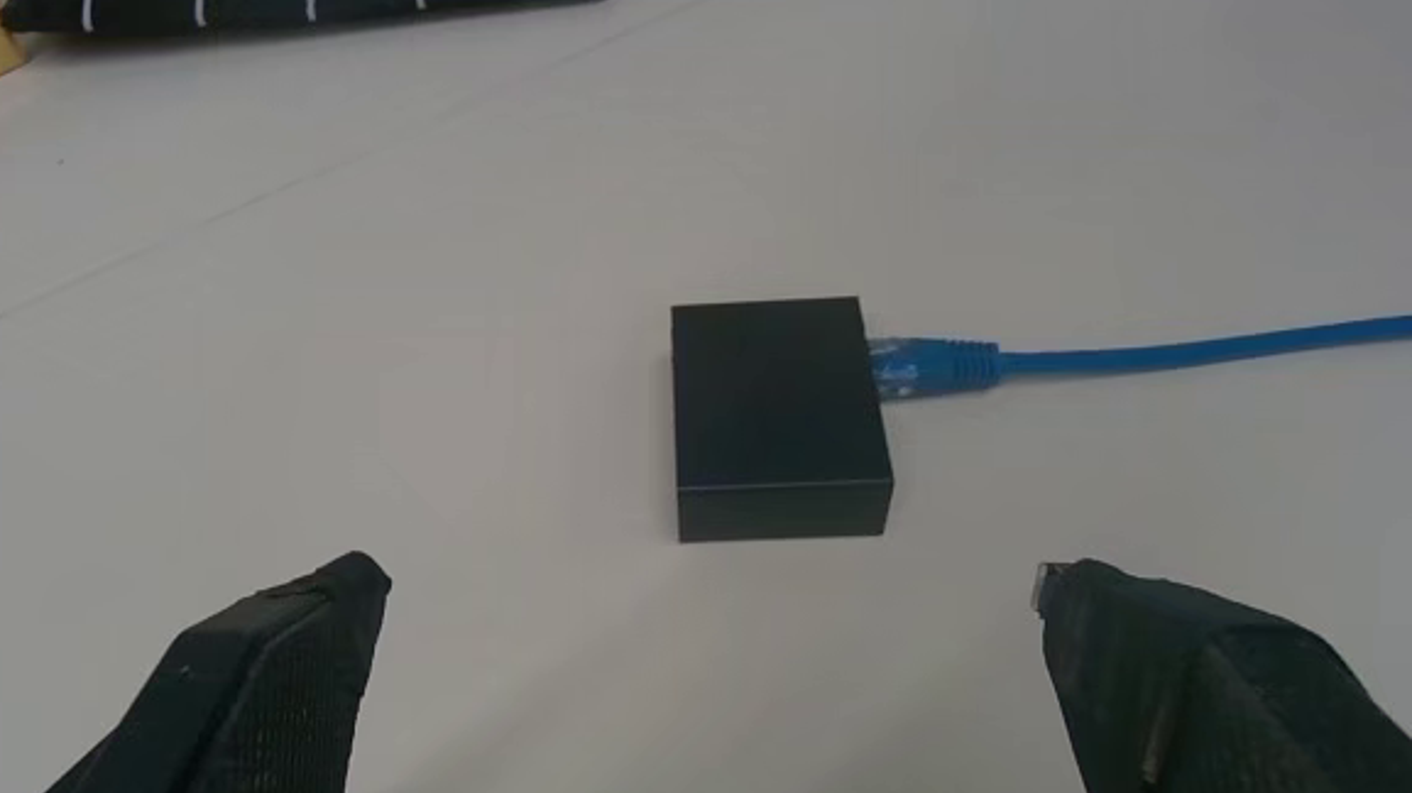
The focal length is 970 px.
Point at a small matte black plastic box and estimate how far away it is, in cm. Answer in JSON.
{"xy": [784, 451], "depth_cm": 19.4}
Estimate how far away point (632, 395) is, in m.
0.230
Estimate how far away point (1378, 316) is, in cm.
22.4
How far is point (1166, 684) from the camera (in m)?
0.076
